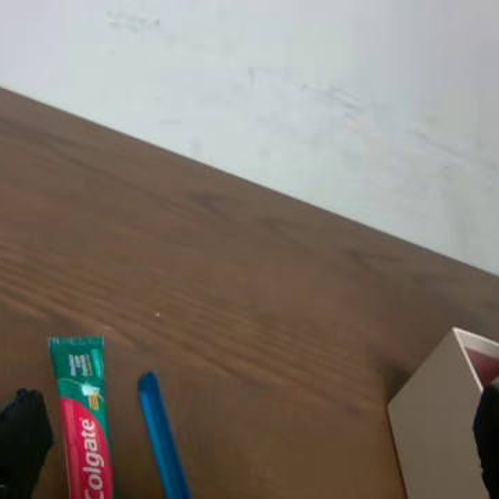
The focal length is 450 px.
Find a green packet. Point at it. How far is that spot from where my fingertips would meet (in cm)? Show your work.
Where the fingertips would meet: at (247, 410), depth ≈ 9.5 cm
Green packet: at (76, 352), depth ≈ 28.3 cm
Ahead = object depth − fingertip depth = 28.3 − 9.5 = 18.8 cm
Right of the fingertips ≈ -10.9 cm
Down from the fingertips ≈ 3.0 cm
Straight-line distance = √(ahead² + right² + down²) = √(18.8² + (-10.9)² + 3.0²) = 21.9 cm
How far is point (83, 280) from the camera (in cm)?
35.2
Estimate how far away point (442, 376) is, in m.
0.302
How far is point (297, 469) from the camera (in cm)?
28.6
